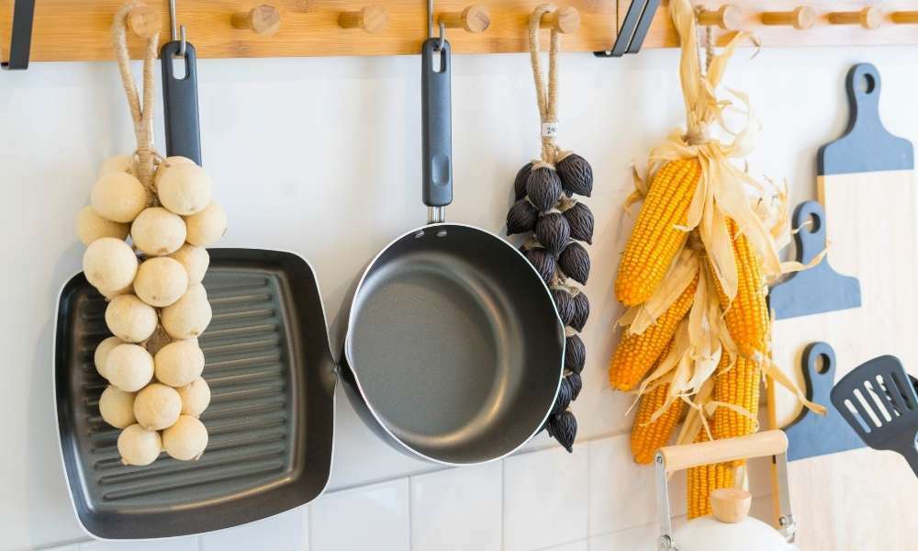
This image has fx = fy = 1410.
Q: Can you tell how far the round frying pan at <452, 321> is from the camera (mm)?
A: About 1305 mm.
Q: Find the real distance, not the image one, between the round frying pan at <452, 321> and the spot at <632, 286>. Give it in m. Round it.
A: About 0.17 m.
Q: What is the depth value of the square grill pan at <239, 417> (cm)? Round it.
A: About 121 cm.
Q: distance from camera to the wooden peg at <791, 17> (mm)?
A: About 1378 mm.
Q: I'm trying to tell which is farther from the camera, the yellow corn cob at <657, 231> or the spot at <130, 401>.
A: The yellow corn cob at <657, 231>.
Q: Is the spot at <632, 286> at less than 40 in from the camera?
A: No.
